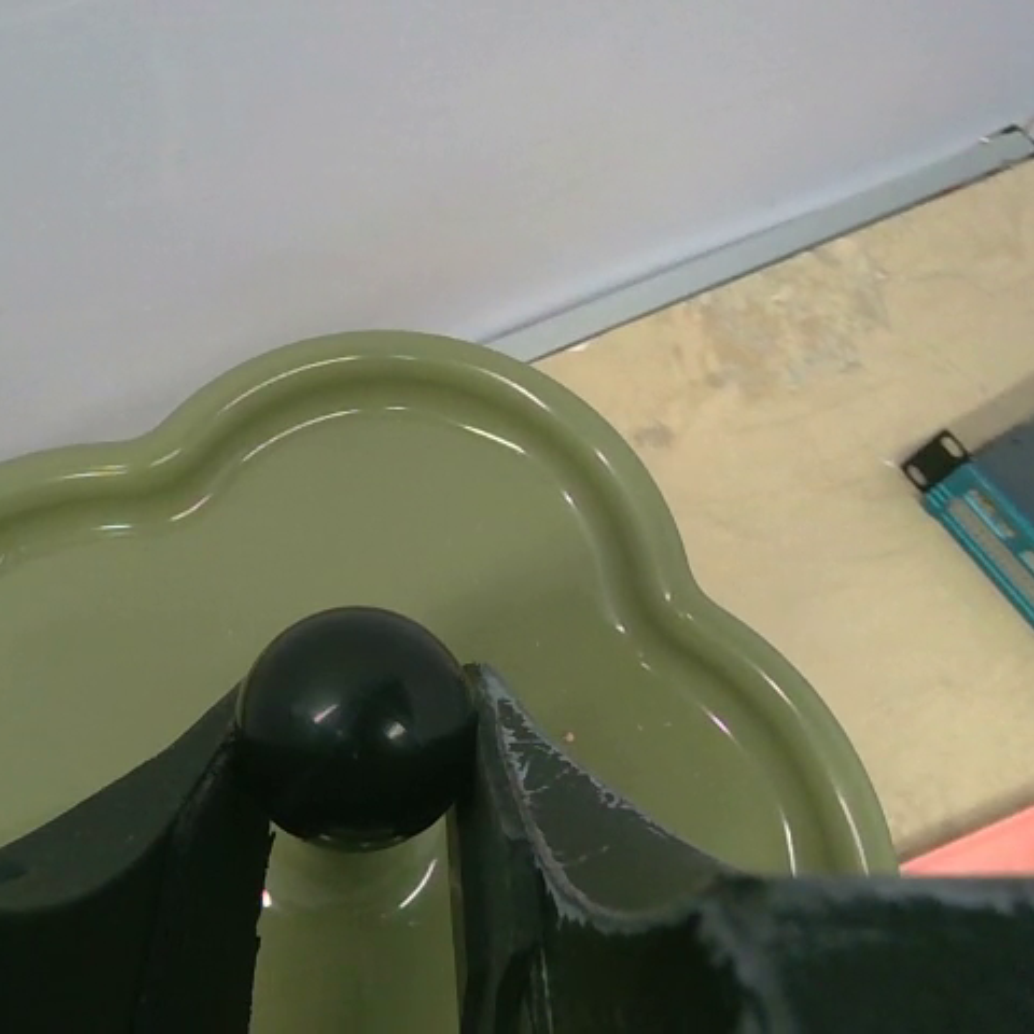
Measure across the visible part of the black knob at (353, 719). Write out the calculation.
Real size ~ 3.0 cm
Edges: (324, 613), (389, 845)
Apparent size = sqrt((389 - 324)**2 + (845 - 613)**2) = 241 px
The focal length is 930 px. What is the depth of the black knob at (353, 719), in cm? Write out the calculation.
Distance from the camera = focal length * real size / apparent size = 930 * 3.0 / 241 = 11.6 cm
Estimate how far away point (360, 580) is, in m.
0.197
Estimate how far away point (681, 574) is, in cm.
18.7
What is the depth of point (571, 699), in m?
0.185
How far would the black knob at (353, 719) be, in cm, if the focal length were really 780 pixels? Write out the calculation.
Distance from the camera = focal length * real size / apparent size = 780 * 3.0 / 241 = 9.7 cm
